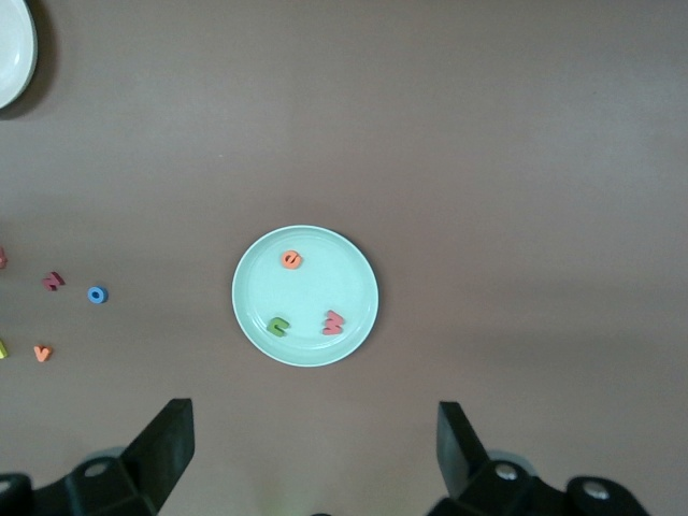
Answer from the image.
1. If the gripper moves 20 cm in the direction it points, is it still short of the mint-green plate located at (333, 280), or not?
yes
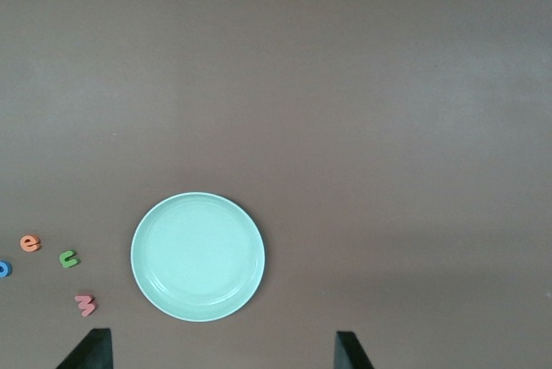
2. If the gripper moves 100 cm in the direction it points, is it still short of the mint-green plate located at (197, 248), or not?
no
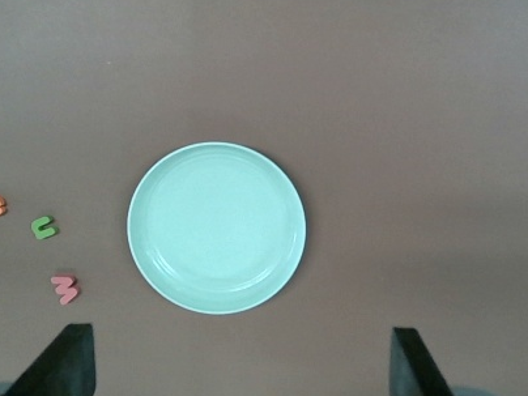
3. If the gripper moves 90 cm in the direction it points, is it still short of the mint-green plate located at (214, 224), or not?
no
